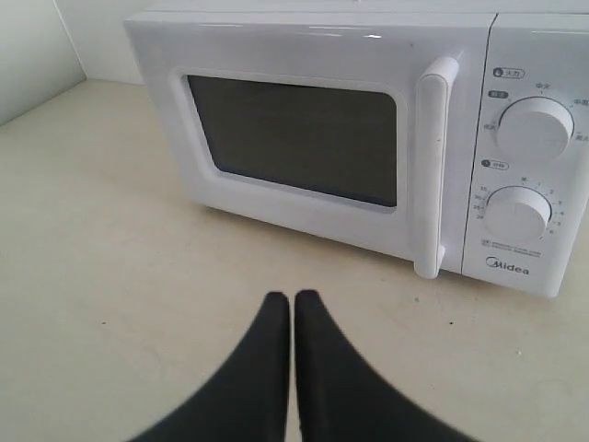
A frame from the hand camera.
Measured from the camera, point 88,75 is 111.5 cm away.
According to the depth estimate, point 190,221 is 61.2 cm from the camera.
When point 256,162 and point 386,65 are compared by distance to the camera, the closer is point 386,65.
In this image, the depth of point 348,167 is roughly 44.0 cm.
